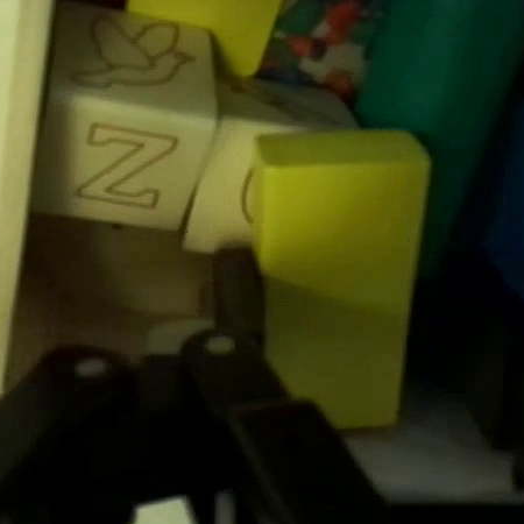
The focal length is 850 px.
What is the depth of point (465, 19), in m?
0.16
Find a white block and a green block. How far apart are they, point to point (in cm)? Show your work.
White block: at (128, 146), depth ≈ 15.1 cm
Green block: at (447, 62), depth ≈ 16.0 cm
Offset in the image plane ≈ 6.1 cm
Depth offset = 16.0 - 15.1 = 0.9 cm
Straight-line distance = √(offset in the image plane² + depth offset²) = √(6.1² + 0.9²) = 6.2 cm
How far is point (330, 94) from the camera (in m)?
0.18
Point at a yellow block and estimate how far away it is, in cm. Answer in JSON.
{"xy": [333, 260], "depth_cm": 15.4}
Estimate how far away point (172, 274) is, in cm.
18.7
